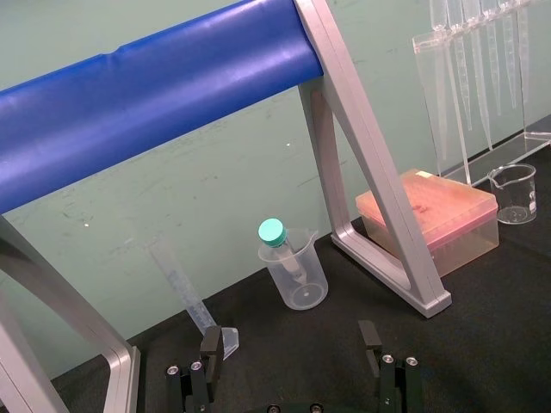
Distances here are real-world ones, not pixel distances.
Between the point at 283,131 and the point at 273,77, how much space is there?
16.42 inches

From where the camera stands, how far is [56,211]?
2.004ft

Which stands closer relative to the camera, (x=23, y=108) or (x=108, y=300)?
(x=23, y=108)

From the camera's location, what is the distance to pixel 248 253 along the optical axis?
28.94 inches

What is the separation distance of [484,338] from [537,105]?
851 millimetres

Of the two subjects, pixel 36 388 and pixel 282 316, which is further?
pixel 282 316

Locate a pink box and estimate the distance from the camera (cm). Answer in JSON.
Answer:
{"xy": [430, 216], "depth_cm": 29.4}

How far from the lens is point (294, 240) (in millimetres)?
338

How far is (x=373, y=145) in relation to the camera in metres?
0.246

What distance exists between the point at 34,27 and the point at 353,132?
0.549m

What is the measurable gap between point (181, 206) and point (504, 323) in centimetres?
55.3

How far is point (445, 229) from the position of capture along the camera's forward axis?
0.910 ft

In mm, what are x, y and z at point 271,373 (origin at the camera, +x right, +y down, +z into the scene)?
(-6, 145, 294)

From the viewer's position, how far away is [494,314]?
0.252m

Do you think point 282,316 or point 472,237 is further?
point 282,316

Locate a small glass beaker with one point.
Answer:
[514, 194]

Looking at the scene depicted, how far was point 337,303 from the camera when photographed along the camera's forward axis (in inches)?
13.20

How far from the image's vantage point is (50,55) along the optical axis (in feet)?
1.739

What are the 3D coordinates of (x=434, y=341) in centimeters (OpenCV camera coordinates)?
(11.7, 10.1, 25.5)
